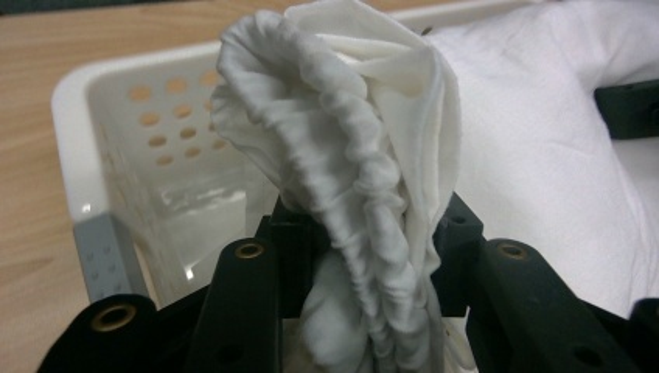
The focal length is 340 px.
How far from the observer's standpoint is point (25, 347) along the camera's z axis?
146mm

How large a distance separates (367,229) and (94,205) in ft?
0.278

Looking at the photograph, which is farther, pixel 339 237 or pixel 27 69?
pixel 27 69

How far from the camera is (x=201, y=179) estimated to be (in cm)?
19.8

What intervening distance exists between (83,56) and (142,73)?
14.3 centimetres

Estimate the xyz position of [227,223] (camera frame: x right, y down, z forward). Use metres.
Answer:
(-0.057, 0.021, 0.190)

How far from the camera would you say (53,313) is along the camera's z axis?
154 mm

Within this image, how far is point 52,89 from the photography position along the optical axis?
215 mm

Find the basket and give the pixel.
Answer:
(117, 146)

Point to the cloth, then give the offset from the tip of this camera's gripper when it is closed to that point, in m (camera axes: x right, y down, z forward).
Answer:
(366, 193), offset (-0.003, -0.005, -0.044)

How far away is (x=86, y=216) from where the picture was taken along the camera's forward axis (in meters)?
0.099

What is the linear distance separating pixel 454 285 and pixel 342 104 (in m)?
0.049

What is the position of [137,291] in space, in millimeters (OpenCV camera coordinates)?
(-54, 30, 95)

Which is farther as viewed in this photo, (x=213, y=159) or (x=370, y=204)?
(x=213, y=159)

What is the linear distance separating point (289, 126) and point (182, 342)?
0.048m

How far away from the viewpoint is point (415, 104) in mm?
69

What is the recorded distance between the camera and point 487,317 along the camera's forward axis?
0.215 feet

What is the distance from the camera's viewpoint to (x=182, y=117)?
162mm

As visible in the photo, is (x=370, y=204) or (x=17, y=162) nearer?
(x=370, y=204)
